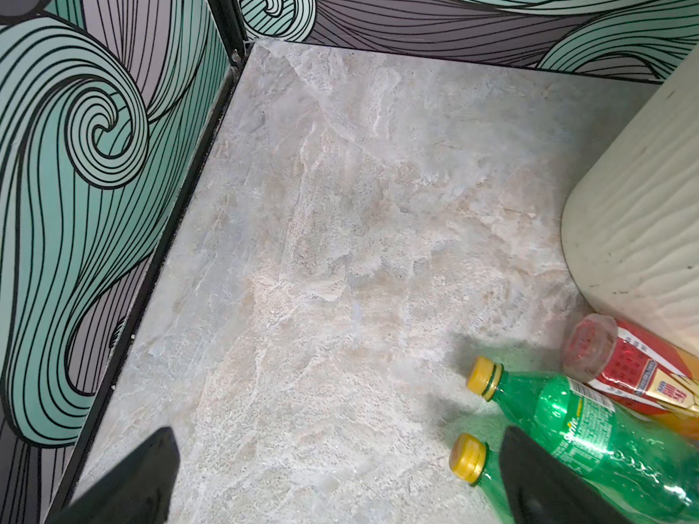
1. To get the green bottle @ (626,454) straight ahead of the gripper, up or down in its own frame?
down
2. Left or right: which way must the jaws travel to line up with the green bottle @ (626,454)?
right
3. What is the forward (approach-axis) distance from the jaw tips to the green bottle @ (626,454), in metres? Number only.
0.087
